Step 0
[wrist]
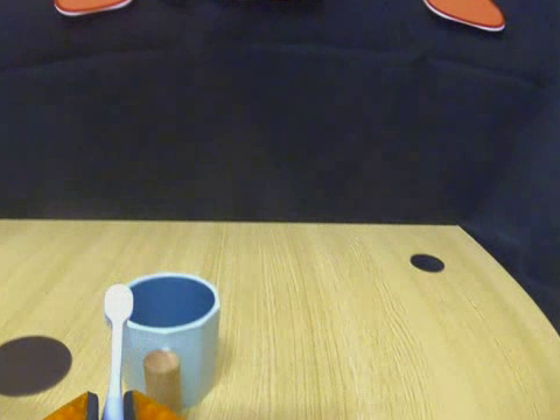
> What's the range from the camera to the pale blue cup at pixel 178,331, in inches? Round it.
9
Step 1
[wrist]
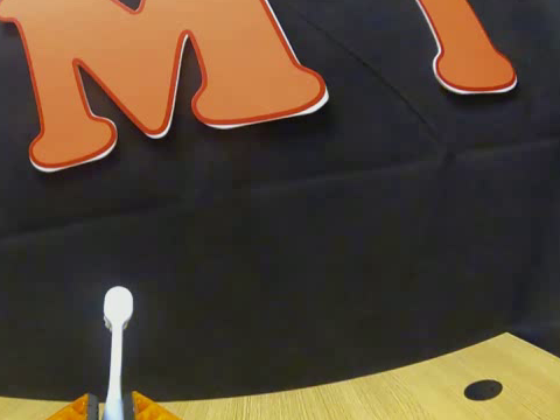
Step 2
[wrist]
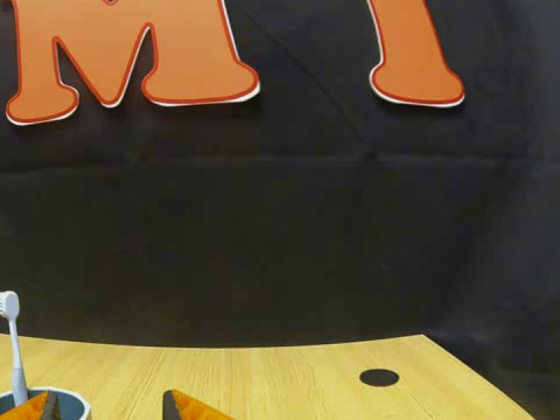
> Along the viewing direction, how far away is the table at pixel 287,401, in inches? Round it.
15
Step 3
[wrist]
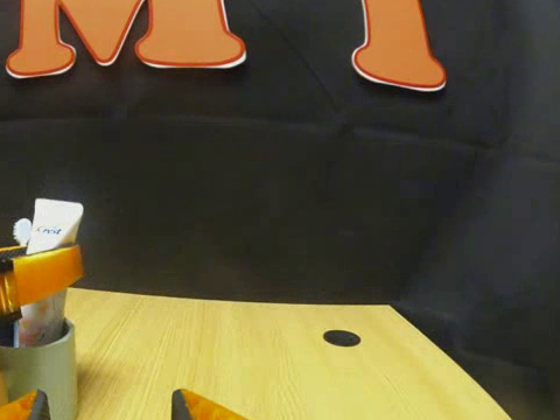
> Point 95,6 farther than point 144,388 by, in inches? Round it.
5
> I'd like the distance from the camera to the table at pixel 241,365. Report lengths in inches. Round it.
15
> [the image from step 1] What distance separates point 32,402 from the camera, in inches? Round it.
17
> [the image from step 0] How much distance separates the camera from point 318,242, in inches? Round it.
22
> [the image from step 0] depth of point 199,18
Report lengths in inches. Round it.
17
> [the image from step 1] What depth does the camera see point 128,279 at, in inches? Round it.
17
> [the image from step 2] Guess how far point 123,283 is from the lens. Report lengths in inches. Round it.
20
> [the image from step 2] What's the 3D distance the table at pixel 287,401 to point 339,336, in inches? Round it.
7
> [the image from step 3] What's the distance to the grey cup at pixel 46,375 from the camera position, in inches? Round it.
8
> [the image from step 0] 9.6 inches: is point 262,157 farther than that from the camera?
yep
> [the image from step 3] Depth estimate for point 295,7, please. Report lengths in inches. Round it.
19
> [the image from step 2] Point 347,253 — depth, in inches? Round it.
21
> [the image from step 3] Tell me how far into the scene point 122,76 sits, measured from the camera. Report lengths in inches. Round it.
19
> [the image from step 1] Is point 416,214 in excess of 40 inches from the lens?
nope
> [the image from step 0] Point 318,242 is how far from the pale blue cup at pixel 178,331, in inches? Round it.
14
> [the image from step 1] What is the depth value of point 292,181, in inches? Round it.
17
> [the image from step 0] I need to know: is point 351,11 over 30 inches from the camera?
nope
